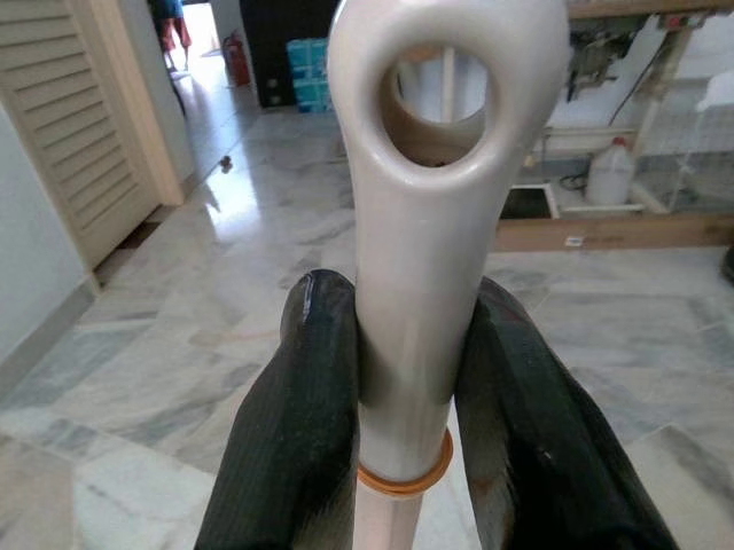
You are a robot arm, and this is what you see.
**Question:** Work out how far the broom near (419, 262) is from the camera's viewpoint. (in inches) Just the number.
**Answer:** 2.7

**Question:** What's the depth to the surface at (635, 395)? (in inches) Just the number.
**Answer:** 38.6

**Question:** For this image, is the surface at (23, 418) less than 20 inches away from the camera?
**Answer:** no

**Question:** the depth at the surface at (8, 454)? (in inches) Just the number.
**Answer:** 38.5

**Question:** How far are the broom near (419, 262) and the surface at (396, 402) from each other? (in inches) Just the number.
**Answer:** 1.2

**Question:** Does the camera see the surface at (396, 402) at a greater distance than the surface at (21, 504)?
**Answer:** no

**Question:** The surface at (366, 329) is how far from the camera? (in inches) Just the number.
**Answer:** 3.1

